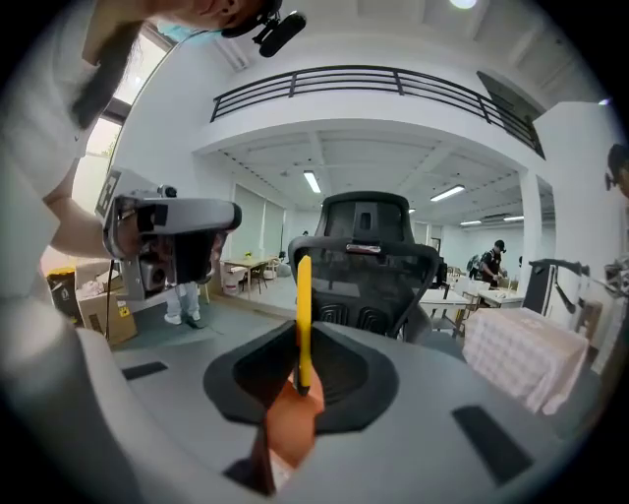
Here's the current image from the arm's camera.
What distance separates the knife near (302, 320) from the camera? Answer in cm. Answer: 9.9
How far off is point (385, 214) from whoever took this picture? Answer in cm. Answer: 41.4
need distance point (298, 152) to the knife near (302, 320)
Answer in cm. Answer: 286.1
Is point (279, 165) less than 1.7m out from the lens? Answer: no
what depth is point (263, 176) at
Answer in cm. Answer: 344.4
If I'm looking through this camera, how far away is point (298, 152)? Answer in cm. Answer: 232.5
